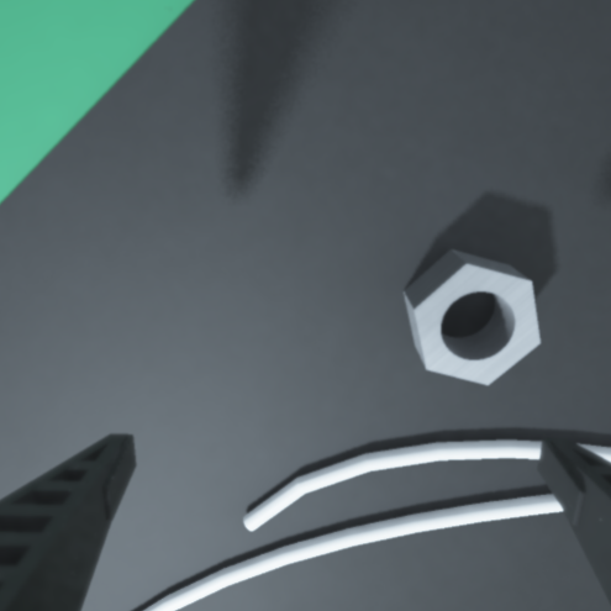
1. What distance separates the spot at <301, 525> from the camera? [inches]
about 7.9 inches
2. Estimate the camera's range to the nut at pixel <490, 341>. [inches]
about 6.6 inches
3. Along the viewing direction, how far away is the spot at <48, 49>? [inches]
about 5.9 inches
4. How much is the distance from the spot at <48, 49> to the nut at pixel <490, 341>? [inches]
about 5.8 inches
